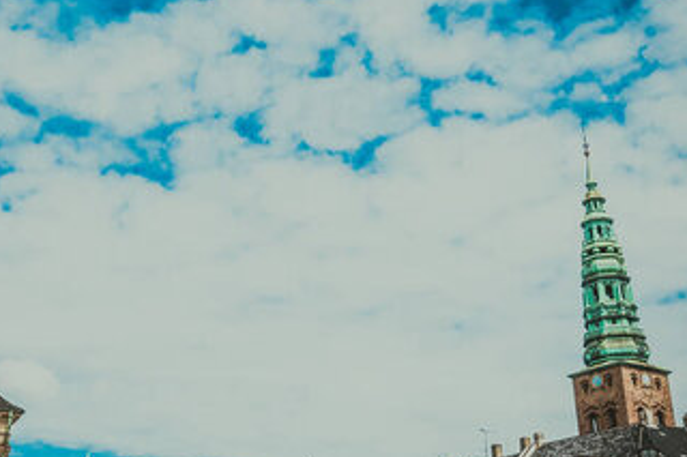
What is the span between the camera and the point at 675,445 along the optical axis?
70.0 metres

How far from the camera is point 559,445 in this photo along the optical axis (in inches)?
3103

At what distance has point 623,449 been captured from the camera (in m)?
69.7

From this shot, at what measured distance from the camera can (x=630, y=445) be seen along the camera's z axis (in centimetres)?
6962
